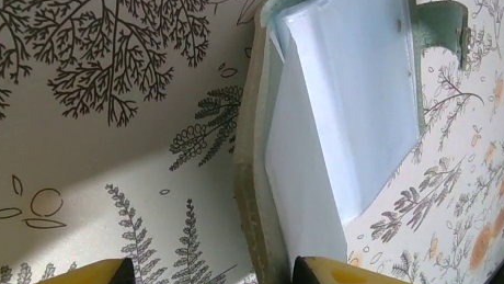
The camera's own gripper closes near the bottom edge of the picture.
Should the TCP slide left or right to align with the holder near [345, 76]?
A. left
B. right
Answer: B.
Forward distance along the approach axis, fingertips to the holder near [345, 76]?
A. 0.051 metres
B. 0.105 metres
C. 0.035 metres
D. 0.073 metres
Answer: D.
